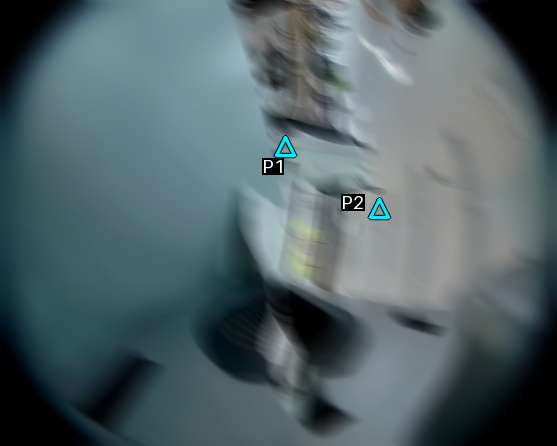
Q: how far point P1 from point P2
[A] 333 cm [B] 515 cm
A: [B]
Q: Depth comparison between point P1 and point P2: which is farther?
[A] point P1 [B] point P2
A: [B]
